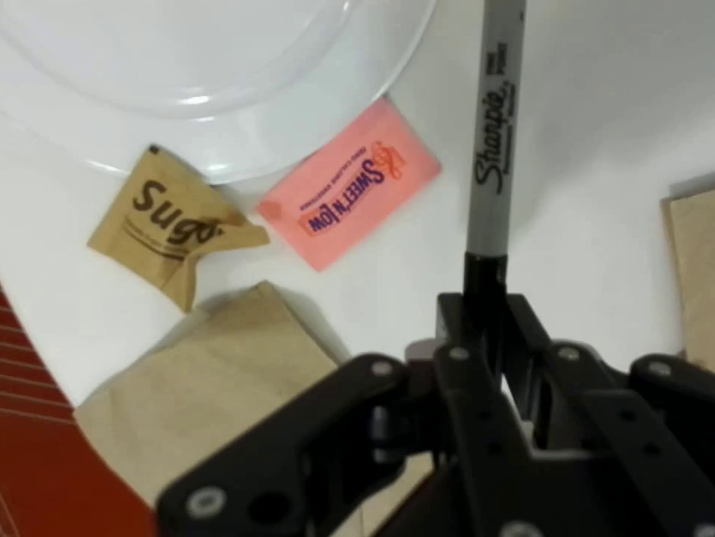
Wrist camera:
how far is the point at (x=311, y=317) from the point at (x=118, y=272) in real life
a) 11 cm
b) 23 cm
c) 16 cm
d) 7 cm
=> d) 7 cm
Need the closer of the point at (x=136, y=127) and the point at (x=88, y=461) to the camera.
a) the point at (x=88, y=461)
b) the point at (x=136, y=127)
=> b) the point at (x=136, y=127)
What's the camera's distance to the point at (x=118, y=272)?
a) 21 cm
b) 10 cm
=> a) 21 cm
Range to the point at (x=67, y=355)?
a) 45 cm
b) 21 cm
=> b) 21 cm
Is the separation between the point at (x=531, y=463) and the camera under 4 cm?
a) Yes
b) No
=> b) No
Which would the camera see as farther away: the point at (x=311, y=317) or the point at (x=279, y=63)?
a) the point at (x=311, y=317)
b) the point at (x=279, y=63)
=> a) the point at (x=311, y=317)
